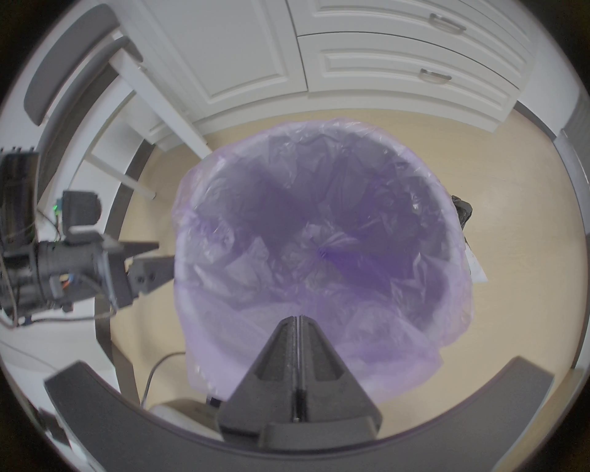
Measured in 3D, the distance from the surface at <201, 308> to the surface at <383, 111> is 691 mm.
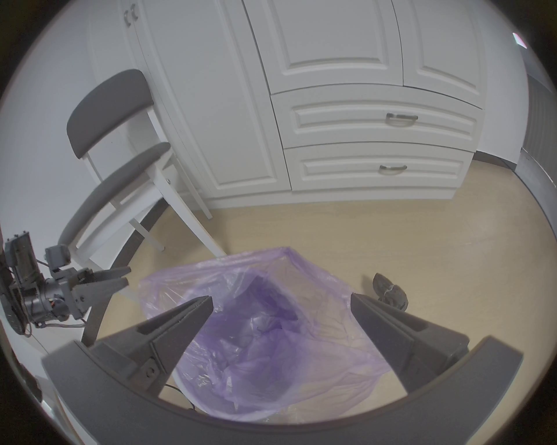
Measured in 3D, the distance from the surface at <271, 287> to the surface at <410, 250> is 491 mm.
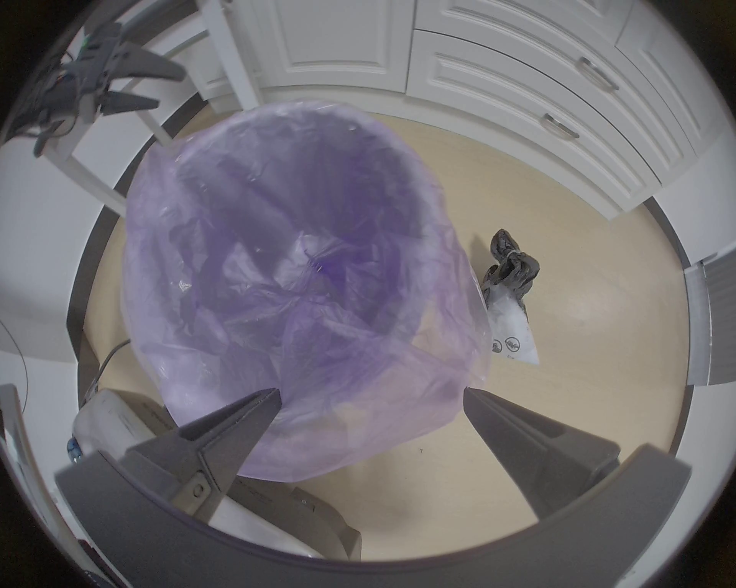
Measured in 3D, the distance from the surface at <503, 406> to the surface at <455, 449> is 324 mm.
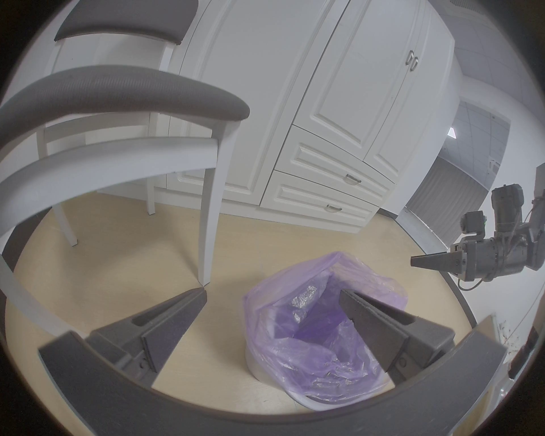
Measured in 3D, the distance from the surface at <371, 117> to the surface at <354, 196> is 408 mm.
